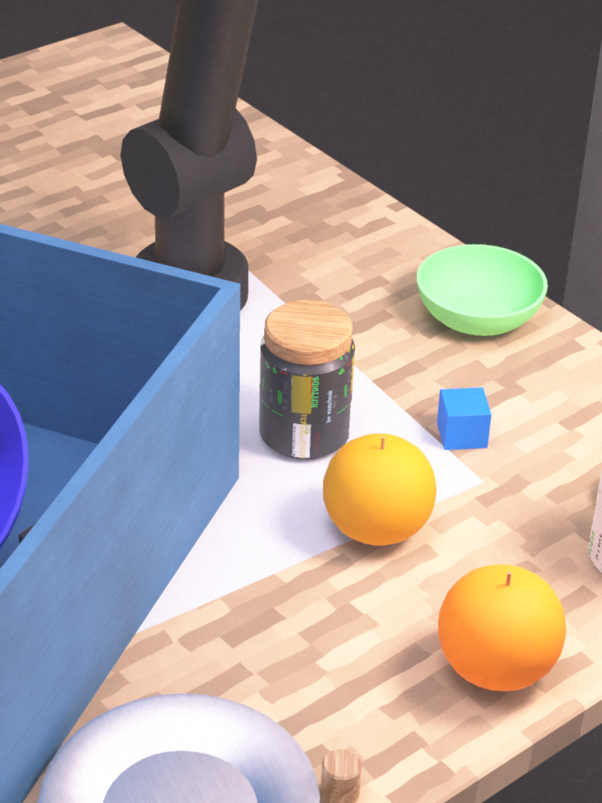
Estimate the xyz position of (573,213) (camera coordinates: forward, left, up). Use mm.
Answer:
(2875, -456, 314)

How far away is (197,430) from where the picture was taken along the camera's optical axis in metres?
1.137

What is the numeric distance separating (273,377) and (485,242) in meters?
1.622

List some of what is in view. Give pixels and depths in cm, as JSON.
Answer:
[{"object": "cylinder", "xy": [340, 776], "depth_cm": 99.8}, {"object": "jar", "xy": [306, 379], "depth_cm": 121.3}]

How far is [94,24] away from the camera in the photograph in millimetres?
3383

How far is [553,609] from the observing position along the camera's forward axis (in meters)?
1.062

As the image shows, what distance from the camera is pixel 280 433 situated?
1.250m

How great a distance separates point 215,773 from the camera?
102.8 centimetres

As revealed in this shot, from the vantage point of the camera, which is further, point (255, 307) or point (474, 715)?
point (255, 307)

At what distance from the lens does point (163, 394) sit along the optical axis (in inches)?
41.74

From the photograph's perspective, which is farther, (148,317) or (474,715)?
(148,317)

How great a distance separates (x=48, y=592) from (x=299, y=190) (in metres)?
0.686

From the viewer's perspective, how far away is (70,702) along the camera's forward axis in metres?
1.044

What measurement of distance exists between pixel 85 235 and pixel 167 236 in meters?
0.158

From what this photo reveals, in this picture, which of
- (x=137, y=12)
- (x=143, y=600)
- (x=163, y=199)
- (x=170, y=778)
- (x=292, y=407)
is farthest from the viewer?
(x=137, y=12)

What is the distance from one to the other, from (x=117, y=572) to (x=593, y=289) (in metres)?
1.056

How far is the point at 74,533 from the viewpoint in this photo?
0.982 metres

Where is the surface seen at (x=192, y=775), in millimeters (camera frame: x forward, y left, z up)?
(1026, 65, -223)
